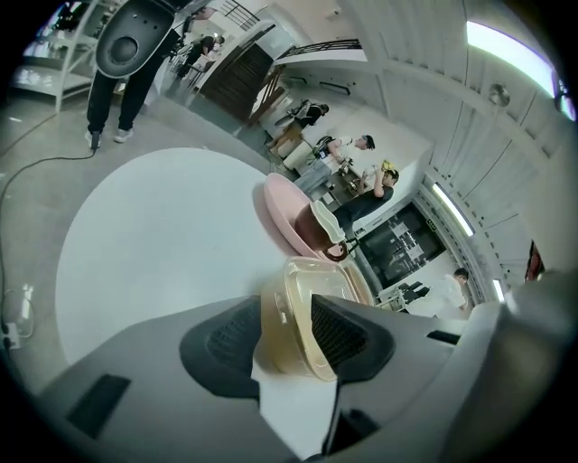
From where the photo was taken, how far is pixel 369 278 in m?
4.162

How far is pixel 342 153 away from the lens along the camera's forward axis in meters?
1.710

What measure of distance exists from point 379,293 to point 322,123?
18.044 feet

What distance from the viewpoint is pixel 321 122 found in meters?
3.145

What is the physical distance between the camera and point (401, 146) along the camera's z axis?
75.63 inches

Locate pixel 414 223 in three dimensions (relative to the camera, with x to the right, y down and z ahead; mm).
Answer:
(4316, -188, 3672)

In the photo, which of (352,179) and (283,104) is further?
(283,104)

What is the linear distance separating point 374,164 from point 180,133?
3.115m

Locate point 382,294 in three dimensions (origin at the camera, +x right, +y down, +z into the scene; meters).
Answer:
(3.108, 2.145, 3.737)

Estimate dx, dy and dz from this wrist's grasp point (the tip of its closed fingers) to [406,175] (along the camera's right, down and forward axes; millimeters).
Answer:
(2357, -1119, 2007)

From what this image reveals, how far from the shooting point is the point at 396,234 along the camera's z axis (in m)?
4.020

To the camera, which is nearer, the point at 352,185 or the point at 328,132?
the point at 352,185

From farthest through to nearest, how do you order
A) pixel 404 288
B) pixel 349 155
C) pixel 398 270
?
pixel 398 270 > pixel 404 288 > pixel 349 155

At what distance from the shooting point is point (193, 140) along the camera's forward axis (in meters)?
1.341

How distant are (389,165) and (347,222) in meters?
0.864

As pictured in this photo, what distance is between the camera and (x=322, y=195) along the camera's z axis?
2.324 m

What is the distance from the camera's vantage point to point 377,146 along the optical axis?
2202 mm

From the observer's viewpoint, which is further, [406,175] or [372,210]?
[406,175]

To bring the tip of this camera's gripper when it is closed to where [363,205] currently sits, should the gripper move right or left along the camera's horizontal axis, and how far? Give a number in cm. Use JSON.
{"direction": "right", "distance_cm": 88.6}

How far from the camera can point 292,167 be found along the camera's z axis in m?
3.117

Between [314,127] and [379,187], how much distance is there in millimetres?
3089

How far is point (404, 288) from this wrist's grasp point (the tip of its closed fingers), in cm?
456.9

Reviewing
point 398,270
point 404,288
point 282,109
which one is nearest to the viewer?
point 404,288

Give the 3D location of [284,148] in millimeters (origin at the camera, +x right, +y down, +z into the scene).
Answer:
(-79, -2007, 3118)

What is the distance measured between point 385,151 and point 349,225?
174.6 centimetres

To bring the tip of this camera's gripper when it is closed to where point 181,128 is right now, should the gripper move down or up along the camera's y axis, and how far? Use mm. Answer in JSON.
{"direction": "up", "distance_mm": 1279}

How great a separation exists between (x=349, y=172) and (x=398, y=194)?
147.7 cm
